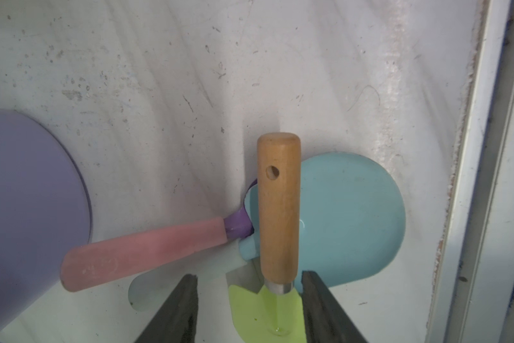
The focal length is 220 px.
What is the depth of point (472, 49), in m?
0.11
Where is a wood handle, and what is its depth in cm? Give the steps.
Location: (278, 205)
Edges: (258, 211), (299, 211)
Size in the image = 299 - 258 = 41 px
True size ≈ 2.1 cm
Distance = focal length × true size / size in the image = 220 × 2.1 / 41 = 11.3 cm
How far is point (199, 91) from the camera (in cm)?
14.6
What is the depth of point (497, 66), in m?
0.11
